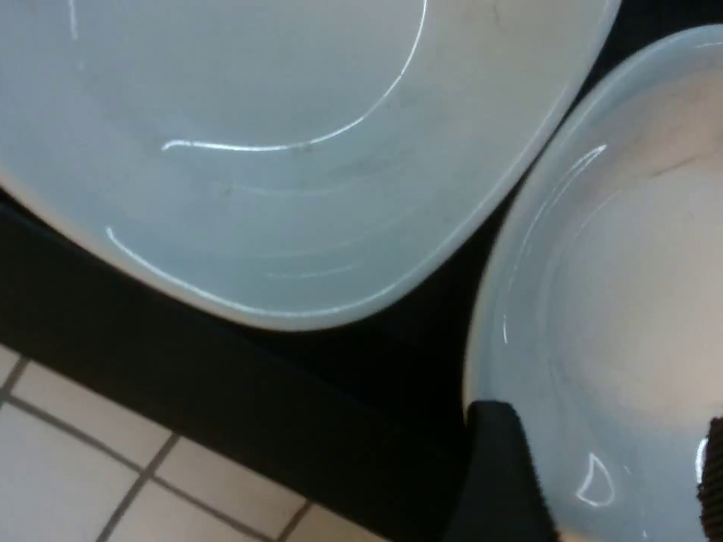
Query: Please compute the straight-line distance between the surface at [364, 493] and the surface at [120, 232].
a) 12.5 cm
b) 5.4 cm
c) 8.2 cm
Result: c
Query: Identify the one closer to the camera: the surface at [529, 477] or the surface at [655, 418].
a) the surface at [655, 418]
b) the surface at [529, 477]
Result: b
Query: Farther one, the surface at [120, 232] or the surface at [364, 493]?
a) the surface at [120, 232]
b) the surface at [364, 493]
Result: b
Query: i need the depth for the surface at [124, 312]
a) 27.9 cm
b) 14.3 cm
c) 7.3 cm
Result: b
